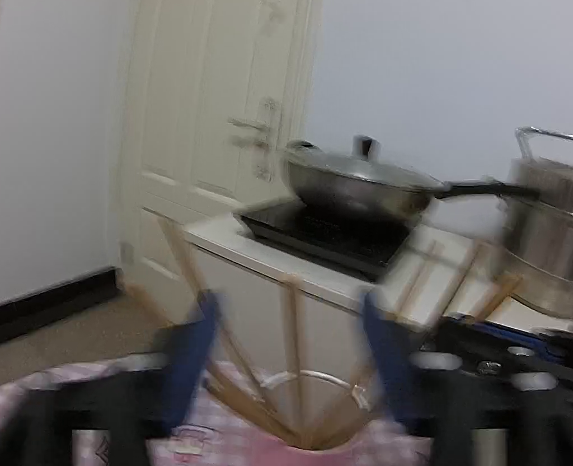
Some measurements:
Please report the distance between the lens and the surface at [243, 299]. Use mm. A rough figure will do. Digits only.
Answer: 563
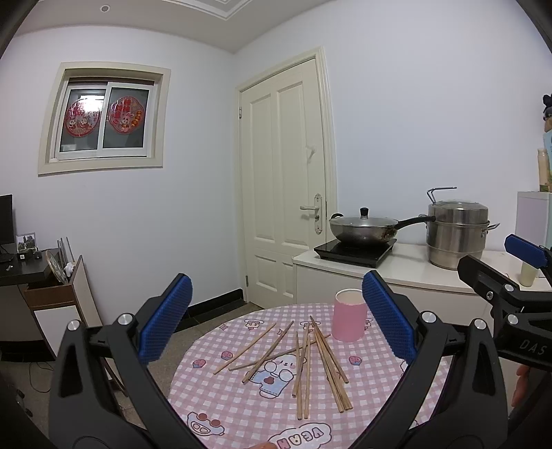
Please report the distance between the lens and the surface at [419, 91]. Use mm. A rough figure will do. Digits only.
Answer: 818
